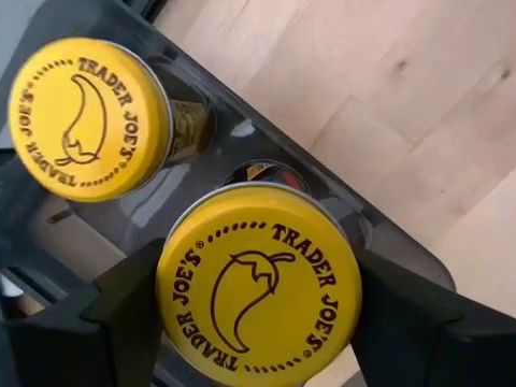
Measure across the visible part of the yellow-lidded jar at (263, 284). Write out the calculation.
Physical span ≈ 4.6 cm
Edges: (156, 284), (361, 284)
Span in the image = 361 - 156 = 205 px
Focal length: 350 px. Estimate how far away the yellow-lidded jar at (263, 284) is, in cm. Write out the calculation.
Distance from the camera = focal length × physical span / span in the image = 350 × 4.6 / 205 = 7.9 cm
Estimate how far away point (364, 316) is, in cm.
8.3
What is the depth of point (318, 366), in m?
0.078
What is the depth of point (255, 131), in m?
0.203
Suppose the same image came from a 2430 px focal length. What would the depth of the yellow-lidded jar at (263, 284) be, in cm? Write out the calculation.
Distance from the camera = focal length × physical span / span in the image = 2430 × 4.6 / 205 = 54.5 cm
